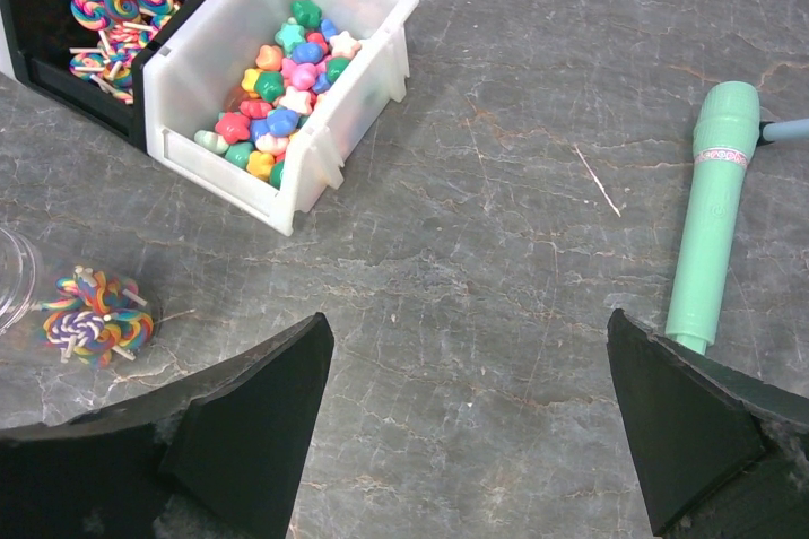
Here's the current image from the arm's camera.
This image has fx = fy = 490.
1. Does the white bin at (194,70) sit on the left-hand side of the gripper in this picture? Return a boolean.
true
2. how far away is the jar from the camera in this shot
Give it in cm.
28.2 cm
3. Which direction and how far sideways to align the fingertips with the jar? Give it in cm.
left by 23.1 cm
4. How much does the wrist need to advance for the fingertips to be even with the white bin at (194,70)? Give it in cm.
23.3 cm
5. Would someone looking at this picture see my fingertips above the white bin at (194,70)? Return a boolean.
false
